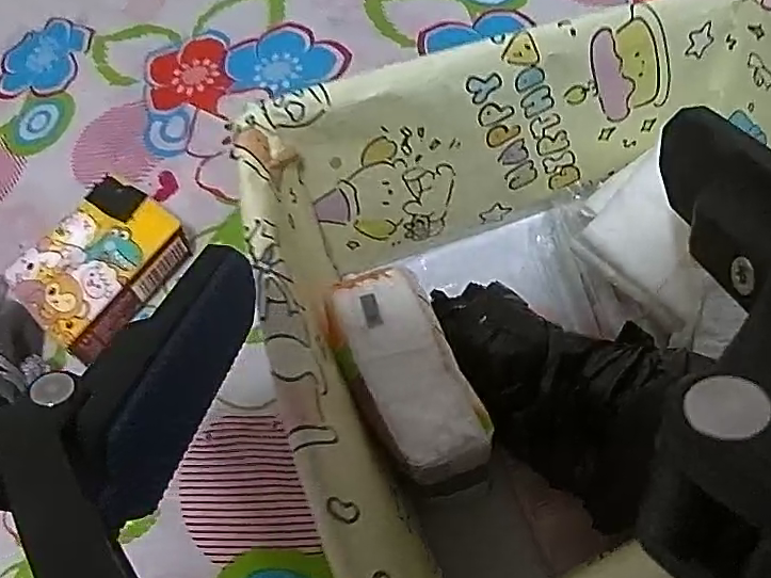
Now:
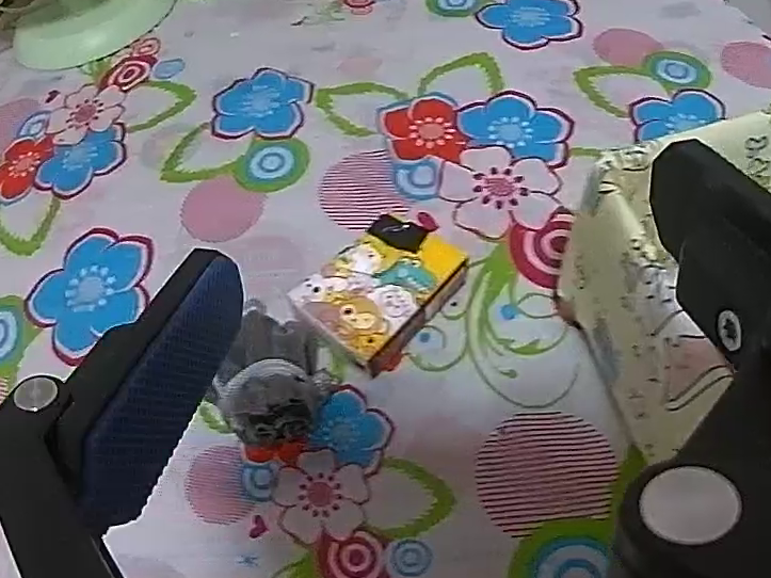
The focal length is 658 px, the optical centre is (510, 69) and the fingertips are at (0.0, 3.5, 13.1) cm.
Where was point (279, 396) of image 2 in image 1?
out of view
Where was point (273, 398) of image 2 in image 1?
out of view
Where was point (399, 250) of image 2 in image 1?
[112, 218]
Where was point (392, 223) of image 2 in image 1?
[112, 187]
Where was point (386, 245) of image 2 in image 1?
[102, 213]
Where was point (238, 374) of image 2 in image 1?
out of view
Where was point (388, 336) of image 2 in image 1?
[88, 320]
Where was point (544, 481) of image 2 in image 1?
[248, 500]
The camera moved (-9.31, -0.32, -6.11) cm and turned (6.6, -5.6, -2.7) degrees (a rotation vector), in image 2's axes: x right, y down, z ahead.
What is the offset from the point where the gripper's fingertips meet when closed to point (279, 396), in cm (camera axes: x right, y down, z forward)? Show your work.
Match in image 1: out of view, so can't triangulate
Estimated depth ≈ 22.2 cm
Right of the camera ≈ -9.0 cm
Down from the camera ≈ 12.7 cm
From the fingertips = (right, down, depth) - fingertips = (-9.0, 12.7, 22.2) - (0.0, 3.5, 13.1) = (-9.0, 9.2, 9.1) cm
Between the fingers? no
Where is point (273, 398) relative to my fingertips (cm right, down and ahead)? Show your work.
Match in image 1: out of view, so can't triangulate
Estimated depth ≈ 22.0 cm
Right of the camera ≈ -9.2 cm
Down from the camera ≈ 12.7 cm
From the fingertips = (right, down, depth) - fingertips = (-9.2, 12.7, 22.0) - (0.0, 3.5, 13.1) = (-9.2, 9.2, 8.9) cm
Between the fingers? no
